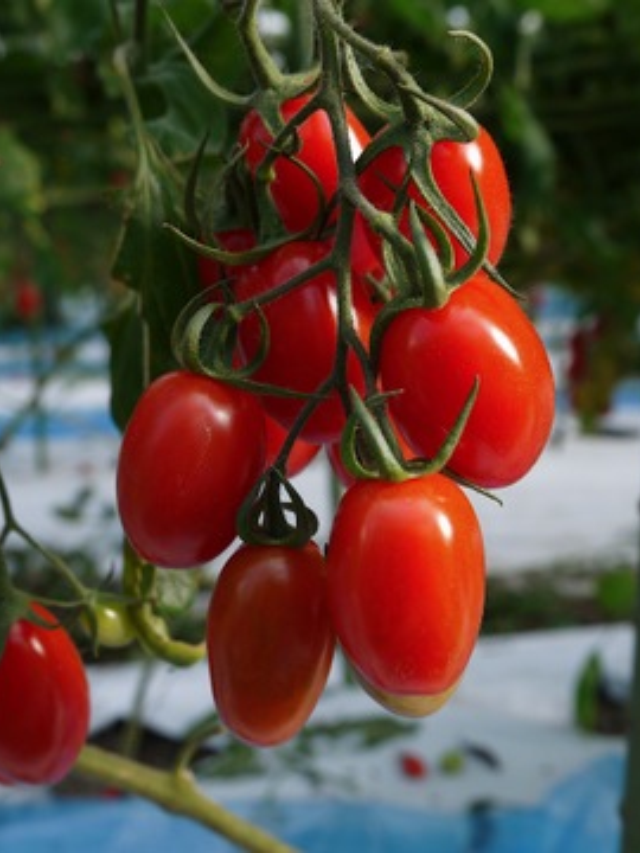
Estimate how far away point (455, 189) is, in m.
0.279
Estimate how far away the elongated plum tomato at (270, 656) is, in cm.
29.7
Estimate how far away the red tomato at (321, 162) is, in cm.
29.3
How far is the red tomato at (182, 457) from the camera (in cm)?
28.5
